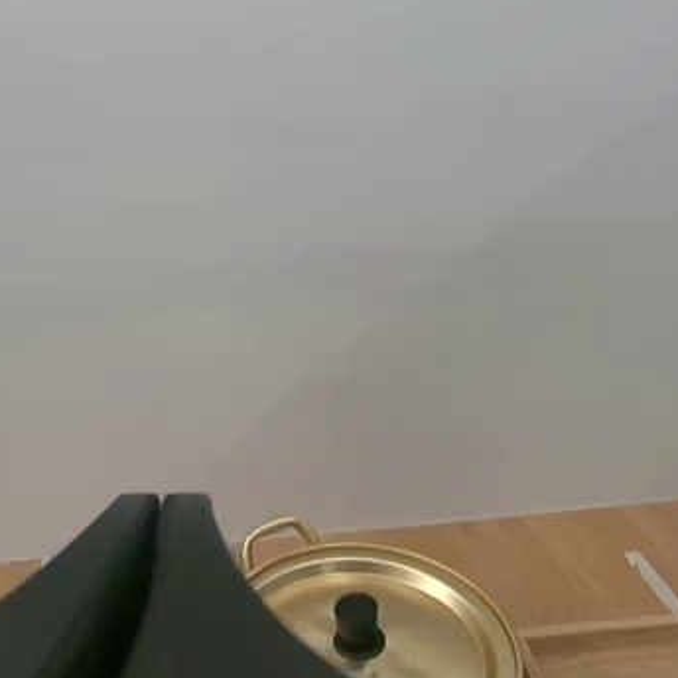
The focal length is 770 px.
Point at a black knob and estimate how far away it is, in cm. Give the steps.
Pixel: (359, 637)
Opposite edges: (359, 594), (359, 659)
Apparent span = 659 - 594 = 65 px
Physical span ≈ 3.3 cm
Depth = focal length · physical span / apparent span = 770 · 3.3 / 65 = 39.1 cm
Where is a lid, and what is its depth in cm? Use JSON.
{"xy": [403, 623], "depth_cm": 42.7}
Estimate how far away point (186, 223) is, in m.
0.522
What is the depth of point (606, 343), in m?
0.574
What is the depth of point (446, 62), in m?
0.488
